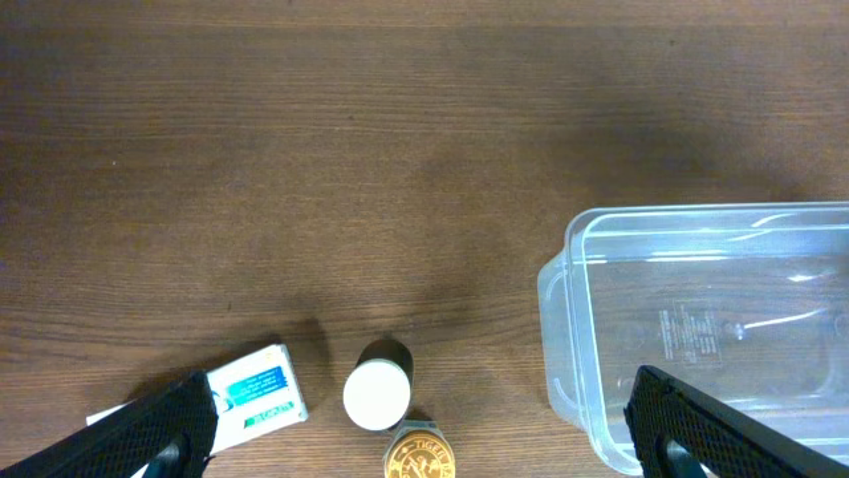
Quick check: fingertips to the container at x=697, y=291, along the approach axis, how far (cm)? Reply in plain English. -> The approach-axis offset between the TCP and the container at x=697, y=291 is 20.5 cm.
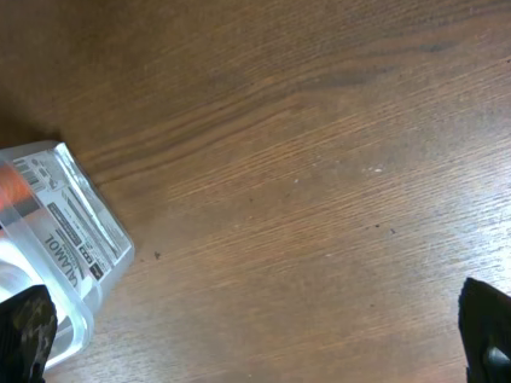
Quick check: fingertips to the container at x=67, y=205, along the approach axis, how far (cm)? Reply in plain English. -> The approach-axis offset between the TCP and the container at x=67, y=205 is 14.5 cm.
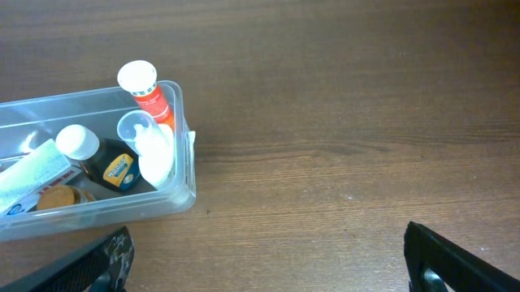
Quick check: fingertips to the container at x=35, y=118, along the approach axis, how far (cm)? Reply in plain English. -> The approach-axis offset between the TCP and the container at x=35, y=118 is 22.4 cm.
